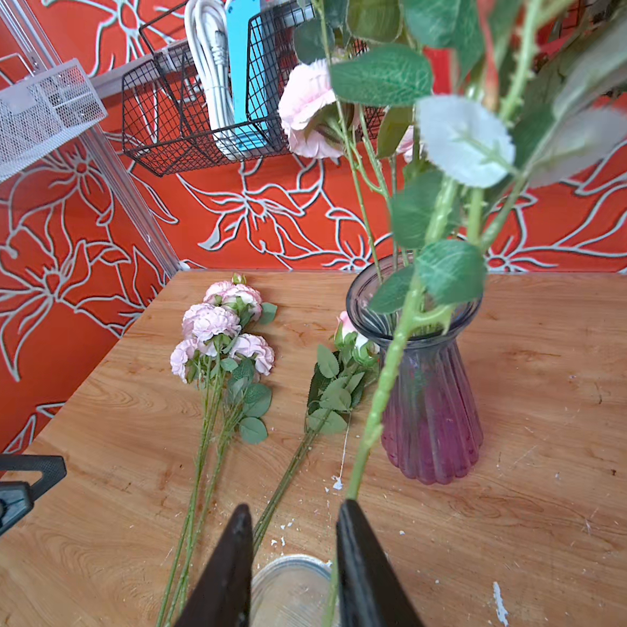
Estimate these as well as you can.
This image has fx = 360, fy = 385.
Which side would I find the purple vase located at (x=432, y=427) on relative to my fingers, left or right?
right
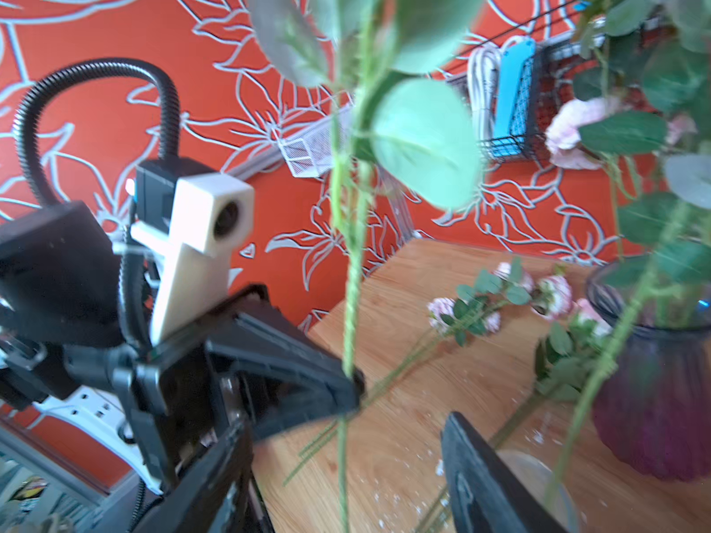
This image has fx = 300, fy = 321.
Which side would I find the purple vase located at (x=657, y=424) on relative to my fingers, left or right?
right
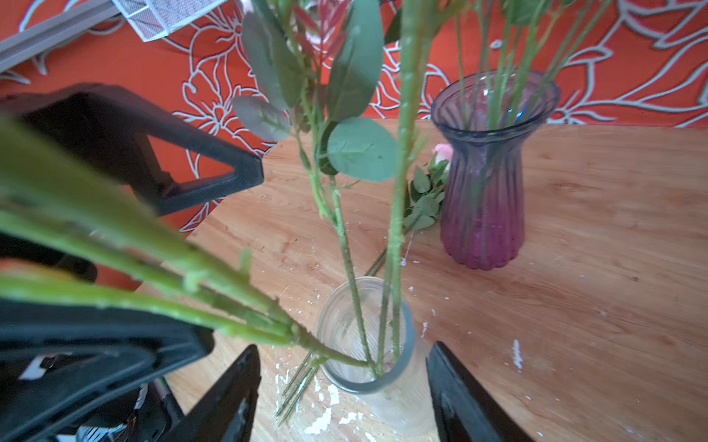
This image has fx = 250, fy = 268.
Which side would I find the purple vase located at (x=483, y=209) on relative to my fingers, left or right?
right
